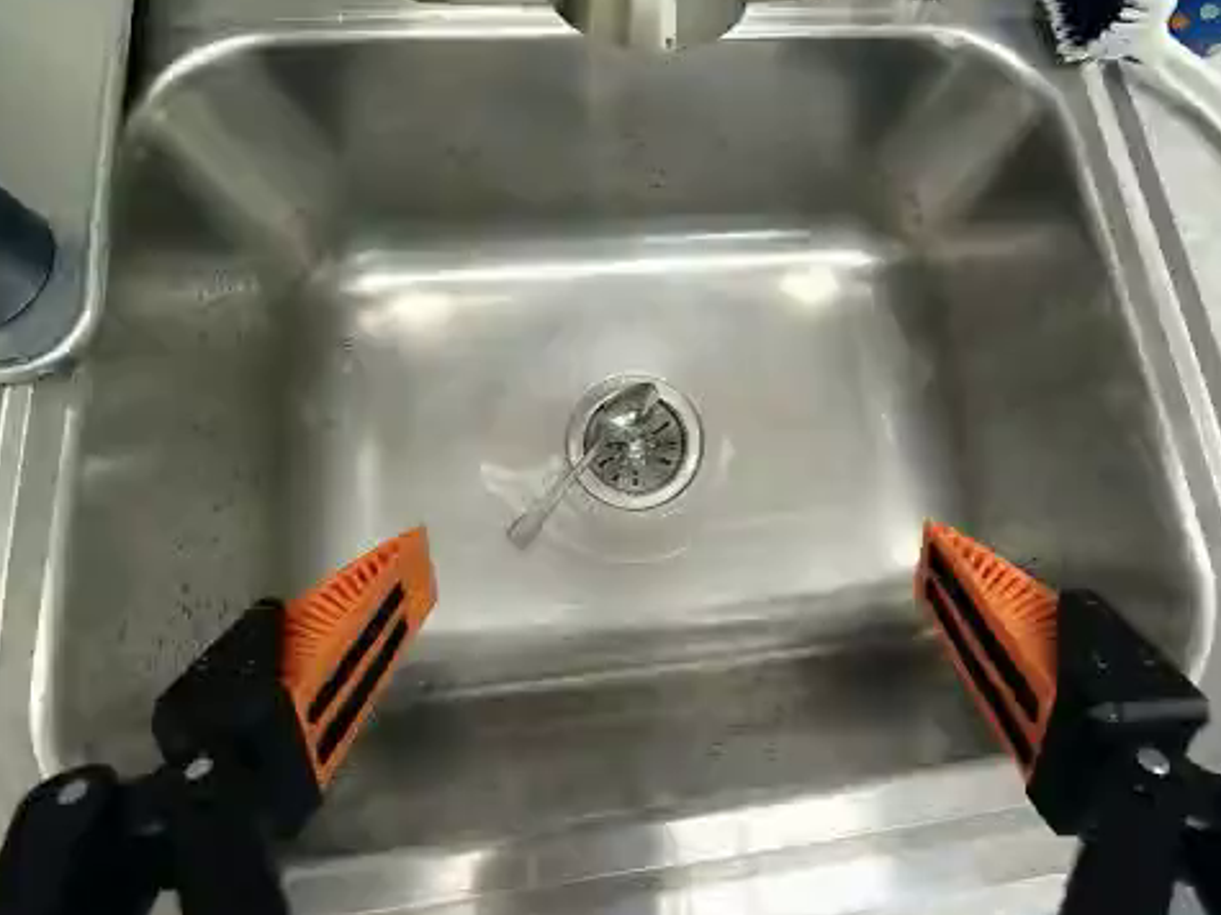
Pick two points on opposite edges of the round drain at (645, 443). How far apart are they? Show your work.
Real span ≈ 11.4 cm
Opposite edges: (566, 443), (700, 443)
Apparent span = 700 − 566 = 134 px
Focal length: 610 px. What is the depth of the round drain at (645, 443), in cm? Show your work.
Depth = focal length × real span ÷ apparent span = 610 × 11.4 ÷ 134 = 51.9 cm
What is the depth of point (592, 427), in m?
0.522
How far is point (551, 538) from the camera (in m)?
0.496
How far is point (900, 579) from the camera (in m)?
0.502
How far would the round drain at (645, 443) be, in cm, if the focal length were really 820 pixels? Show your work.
Depth = focal length × real span ÷ apparent span = 820 × 11.4 ÷ 134 = 69.8 cm
